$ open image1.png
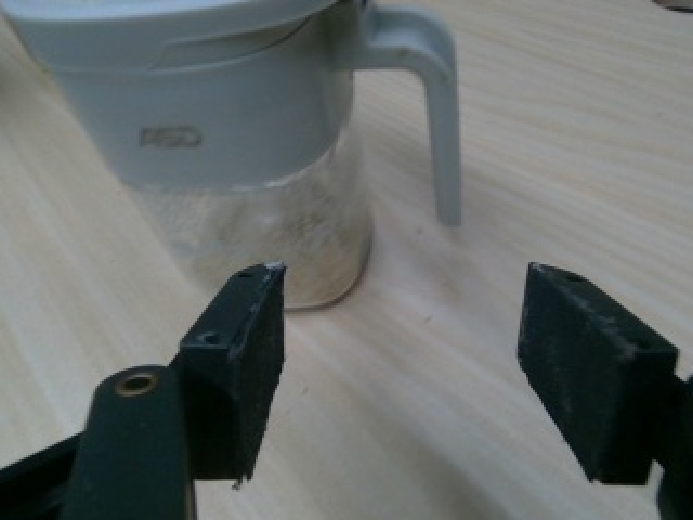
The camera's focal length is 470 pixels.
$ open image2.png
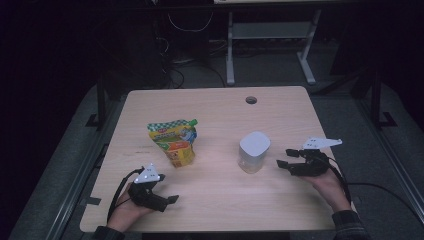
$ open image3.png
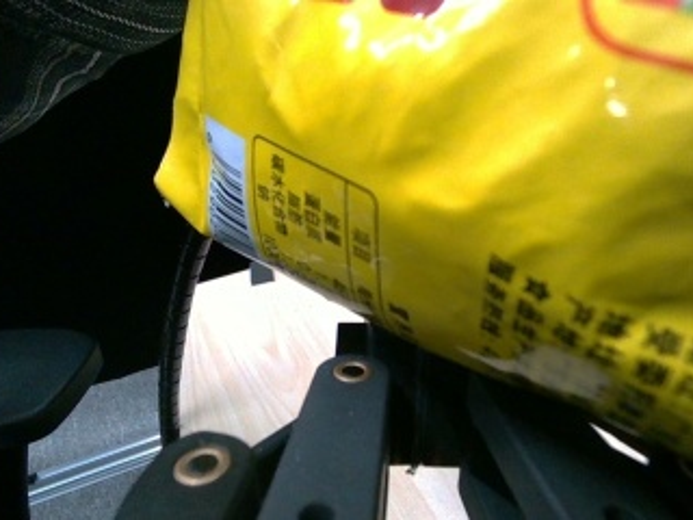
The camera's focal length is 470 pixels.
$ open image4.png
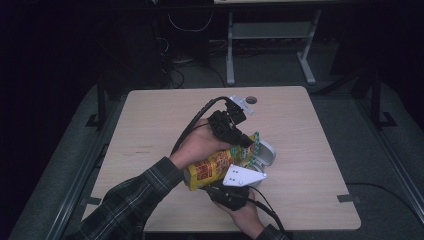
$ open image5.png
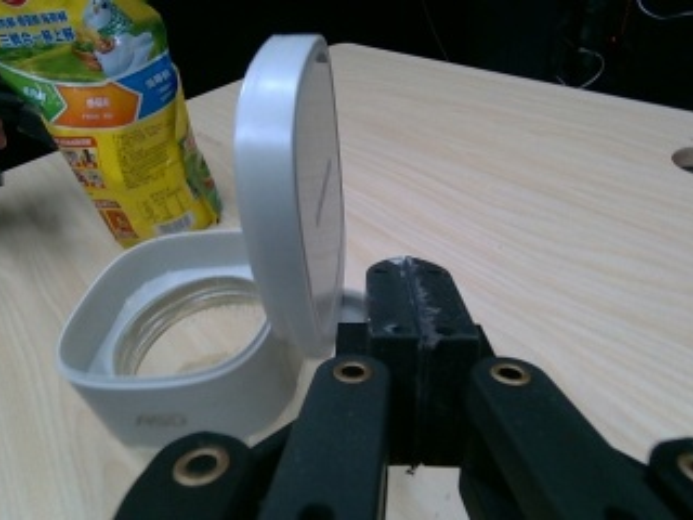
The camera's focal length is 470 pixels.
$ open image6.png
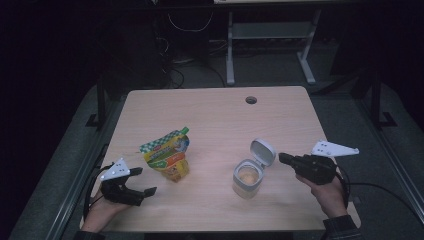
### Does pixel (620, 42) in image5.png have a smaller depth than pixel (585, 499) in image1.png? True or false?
False

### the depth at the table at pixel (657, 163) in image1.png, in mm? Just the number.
207

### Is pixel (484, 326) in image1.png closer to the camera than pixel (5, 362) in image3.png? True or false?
True

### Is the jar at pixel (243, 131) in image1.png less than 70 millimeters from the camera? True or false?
False

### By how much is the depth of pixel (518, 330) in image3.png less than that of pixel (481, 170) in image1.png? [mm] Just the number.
163

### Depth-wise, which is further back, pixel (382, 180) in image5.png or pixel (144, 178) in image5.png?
pixel (382, 180) in image5.png

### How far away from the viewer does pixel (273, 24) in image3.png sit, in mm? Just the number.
62

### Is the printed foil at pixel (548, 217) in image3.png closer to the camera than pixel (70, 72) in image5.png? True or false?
True

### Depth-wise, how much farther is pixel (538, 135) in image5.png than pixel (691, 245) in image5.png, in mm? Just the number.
135

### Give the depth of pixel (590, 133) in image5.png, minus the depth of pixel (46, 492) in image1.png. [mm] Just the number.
358

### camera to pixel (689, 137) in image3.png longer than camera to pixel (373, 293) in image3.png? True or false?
False

